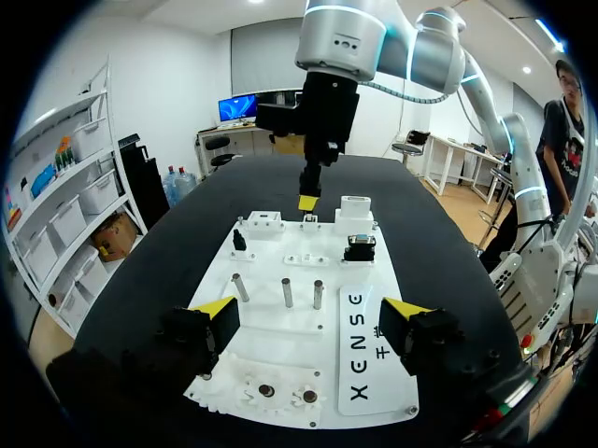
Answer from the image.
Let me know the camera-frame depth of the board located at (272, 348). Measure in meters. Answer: 0.161
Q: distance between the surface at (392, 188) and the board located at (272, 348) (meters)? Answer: 0.467
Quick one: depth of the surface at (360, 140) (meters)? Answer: 2.687
